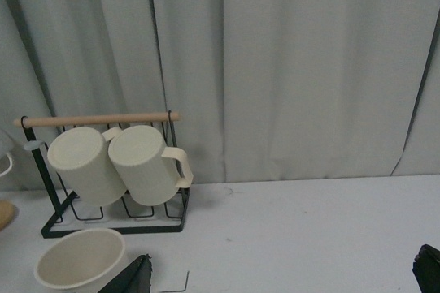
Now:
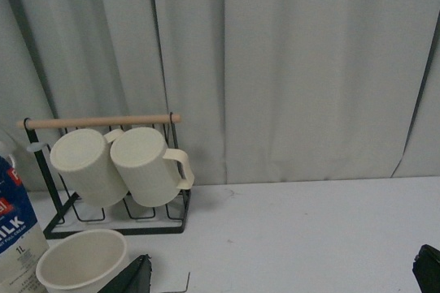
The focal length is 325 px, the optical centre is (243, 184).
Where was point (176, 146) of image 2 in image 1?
[174, 144]
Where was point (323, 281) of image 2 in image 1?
[322, 279]
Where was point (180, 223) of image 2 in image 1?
[179, 222]
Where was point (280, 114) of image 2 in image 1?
[280, 112]
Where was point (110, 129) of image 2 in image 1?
[108, 127]
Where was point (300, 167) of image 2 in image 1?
[299, 165]
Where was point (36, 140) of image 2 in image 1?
[33, 138]
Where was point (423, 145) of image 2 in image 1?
[423, 143]
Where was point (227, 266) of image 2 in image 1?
[226, 265]
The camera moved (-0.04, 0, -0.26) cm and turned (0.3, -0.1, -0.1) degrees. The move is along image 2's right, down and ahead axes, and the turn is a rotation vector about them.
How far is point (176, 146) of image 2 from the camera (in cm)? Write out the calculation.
Match in image 1: (174, 144)
Lens distortion: small
With the camera's turn undone = (174, 144) rotated by (-0.3, 0.1, 0.1) degrees = (175, 146)
Parallax in x = 175 - 176 = -1 px, too small to triangulate
Depth ≈ 50.8 cm
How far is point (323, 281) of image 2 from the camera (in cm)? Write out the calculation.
Match in image 1: (322, 279)
Lens distortion: small
With the camera's turn undone = (322, 279) rotated by (-0.3, 0.1, 0.1) degrees = (323, 281)
Parallax in x = 323 - 323 = 0 px, too small to triangulate
Depth ≈ 43.4 cm
